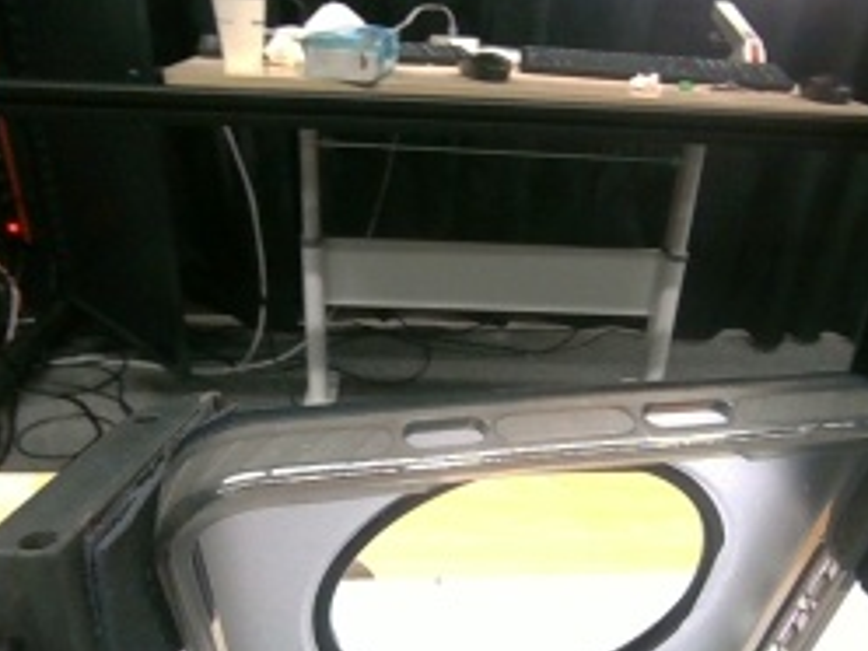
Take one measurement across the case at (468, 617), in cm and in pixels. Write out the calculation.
Actual span ≈ 7.4 cm
Edges: (184, 632), (841, 598)
Span in the image = √((841 − 184)² + (632 − 598)²) = 658 px
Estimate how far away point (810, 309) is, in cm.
214.4
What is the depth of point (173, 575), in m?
0.073
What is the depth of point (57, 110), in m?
0.879
